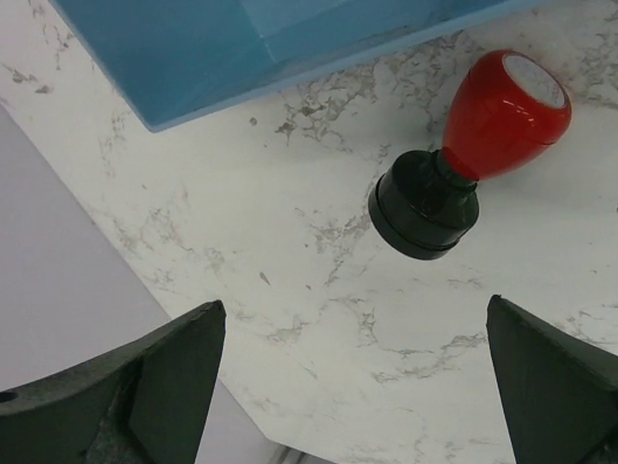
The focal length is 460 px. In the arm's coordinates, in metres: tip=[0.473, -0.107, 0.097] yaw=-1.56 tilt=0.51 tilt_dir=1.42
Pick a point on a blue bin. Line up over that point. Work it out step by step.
Blue bin: at (192, 42)
Spot straight below the gripper: (407, 231)
Offset right in the image ≈ -0.089 m
Offset up in the image ≈ 0.054 m
Image right, in the arm's axes = (cos(yaw), sin(yaw)) = (cos(-1.56), sin(-1.56)) = (0.011, -1.000)
Image up, in the arm's axes = (-sin(yaw), cos(yaw)) = (1.000, 0.011)
Move = offset right * image right + offset up * image up = -0.089 * (0.011, -1.000) + 0.054 * (1.000, 0.011) = (0.053, 0.090) m
Target = tip + move = (0.473, -0.107) + (0.053, 0.090) = (0.526, -0.017) m
Length of the move = sqrt(0.053^2 + 0.090^2) = 0.104 m
Already lined up (within 0.02 m)? 0.104 >= 0.02, so no
